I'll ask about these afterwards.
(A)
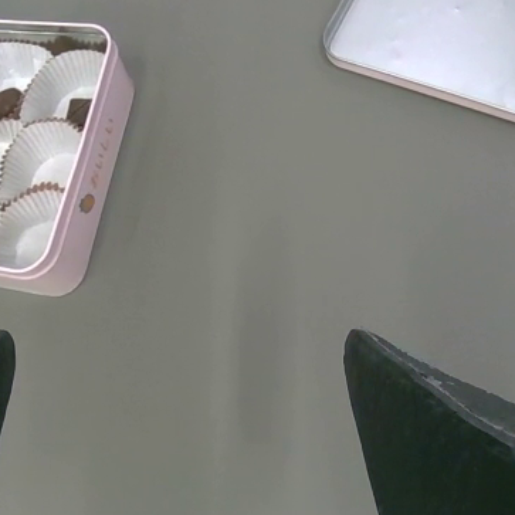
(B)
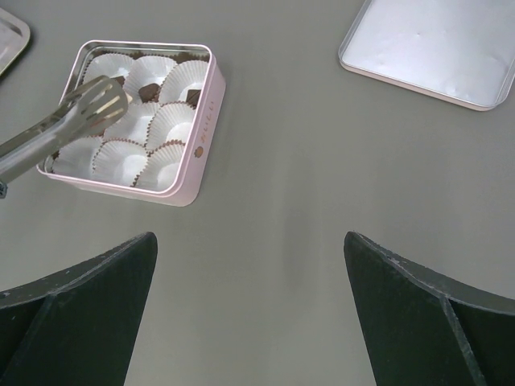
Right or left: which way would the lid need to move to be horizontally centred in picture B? left
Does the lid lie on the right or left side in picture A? right
